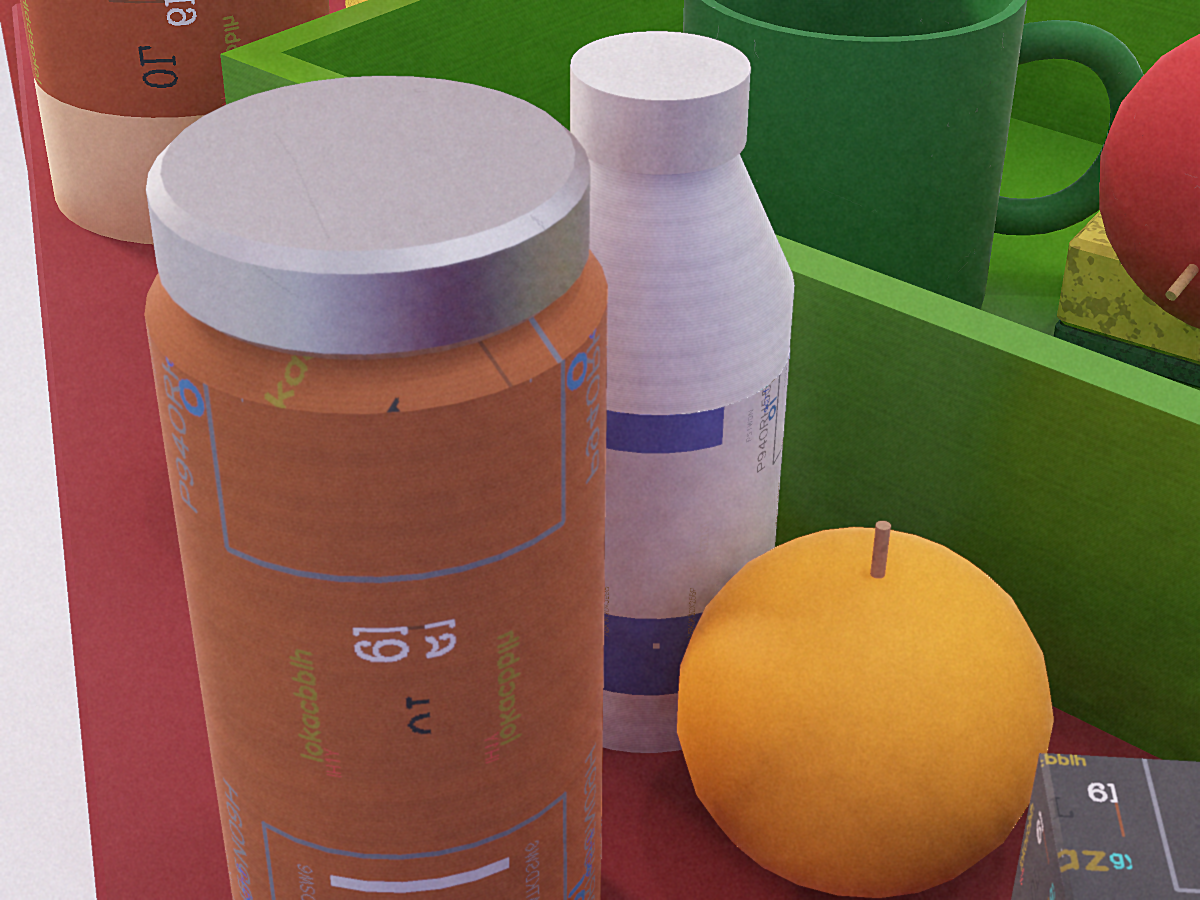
> Depth to the mug at pixel (x=901, y=126), please.
Approximately 43.8 cm
> The surface at (x=186, y=302) is how far from the surface at (x=496, y=409)?
Approximately 4.1 cm
> How far away does the surface at (x=186, y=302) sit from the point where this was shot?
Approximately 22.9 cm
> Give me the depth of the jar at pixel (x=389, y=485).
Approximately 22.9 cm
> The bottle at pixel (x=678, y=354) vs the surface at (x=421, y=647), which is nearer the lens?
The surface at (x=421, y=647)
> Please report the distance between the lens and the surface at (x=722, y=677).
Approximately 30.5 cm
> Tell me the distance from the viewpoint to the surface at (x=402, y=880).
Approximately 26.9 cm
> Is the surface at (x=647, y=633) farther from the camera than the surface at (x=496, y=409), or is it the other way around?
The surface at (x=647, y=633)
